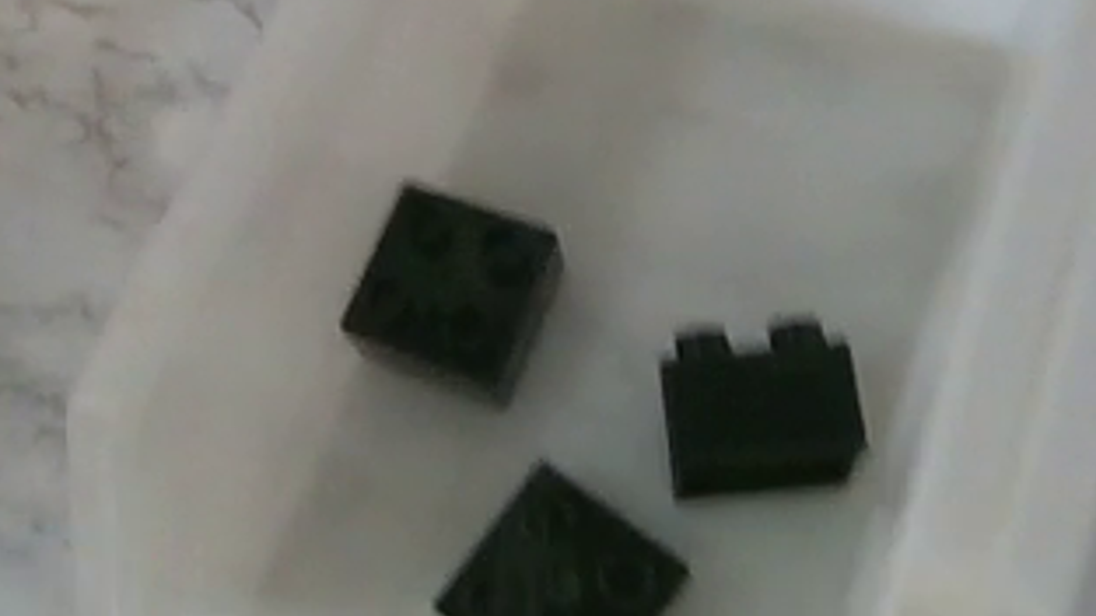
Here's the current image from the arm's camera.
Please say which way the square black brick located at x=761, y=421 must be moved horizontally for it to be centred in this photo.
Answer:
left
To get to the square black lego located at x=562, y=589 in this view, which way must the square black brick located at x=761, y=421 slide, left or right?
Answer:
left
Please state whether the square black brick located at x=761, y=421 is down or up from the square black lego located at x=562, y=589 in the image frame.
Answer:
up
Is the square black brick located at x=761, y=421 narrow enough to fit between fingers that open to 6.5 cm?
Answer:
Yes
